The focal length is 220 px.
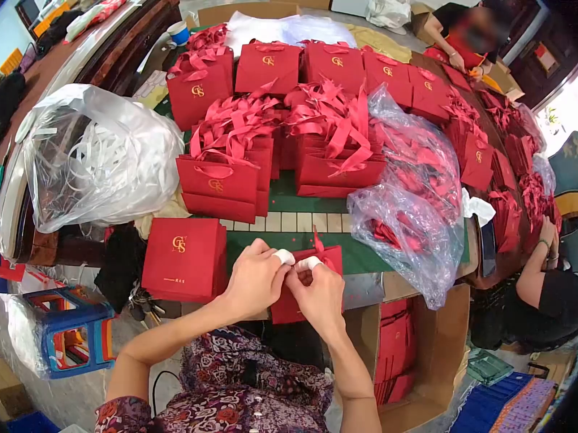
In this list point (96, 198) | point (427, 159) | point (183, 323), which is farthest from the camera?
point (427, 159)

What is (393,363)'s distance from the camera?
25.87 inches

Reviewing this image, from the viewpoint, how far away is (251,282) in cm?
29.3

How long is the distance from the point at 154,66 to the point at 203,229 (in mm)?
583

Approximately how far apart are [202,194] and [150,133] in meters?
0.147

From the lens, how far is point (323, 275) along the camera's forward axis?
1.044 feet

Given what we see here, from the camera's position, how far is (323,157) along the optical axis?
1.116ft

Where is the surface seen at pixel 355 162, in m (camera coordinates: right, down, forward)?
(0.099, -0.080, 0.313)

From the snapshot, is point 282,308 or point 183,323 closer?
point 183,323

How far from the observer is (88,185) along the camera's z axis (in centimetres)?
25.1

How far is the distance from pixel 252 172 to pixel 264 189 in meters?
0.056

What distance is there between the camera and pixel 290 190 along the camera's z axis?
45.2cm

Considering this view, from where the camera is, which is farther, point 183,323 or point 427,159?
point 427,159

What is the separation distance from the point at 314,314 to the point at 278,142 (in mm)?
336

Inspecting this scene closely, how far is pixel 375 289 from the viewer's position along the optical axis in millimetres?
426

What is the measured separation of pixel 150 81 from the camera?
19.29 inches

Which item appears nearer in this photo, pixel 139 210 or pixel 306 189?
pixel 139 210

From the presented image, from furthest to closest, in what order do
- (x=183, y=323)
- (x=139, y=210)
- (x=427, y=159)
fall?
1. (x=427, y=159)
2. (x=139, y=210)
3. (x=183, y=323)

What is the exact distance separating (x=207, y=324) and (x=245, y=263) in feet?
0.354

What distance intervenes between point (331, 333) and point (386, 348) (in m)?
0.556

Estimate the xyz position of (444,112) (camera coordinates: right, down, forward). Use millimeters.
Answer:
(452, -294, 471)

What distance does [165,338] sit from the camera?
10.02 inches

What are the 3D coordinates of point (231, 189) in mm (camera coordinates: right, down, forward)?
(-98, -45, 371)
